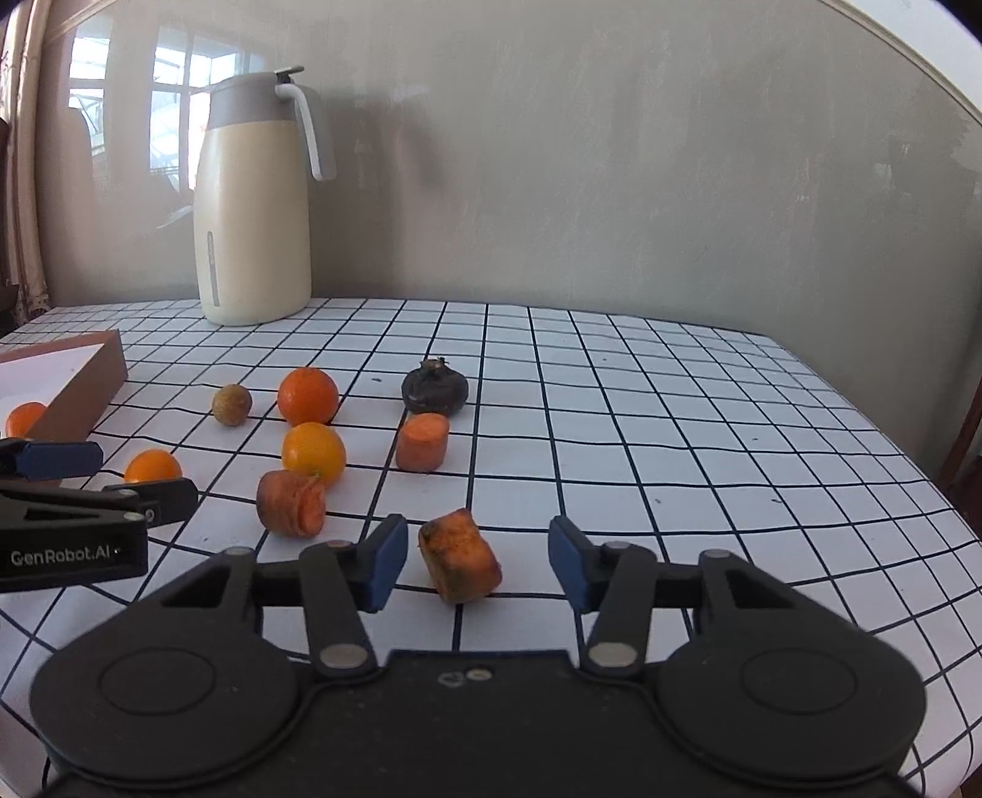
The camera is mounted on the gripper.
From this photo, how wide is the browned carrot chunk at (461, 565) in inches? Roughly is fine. 1
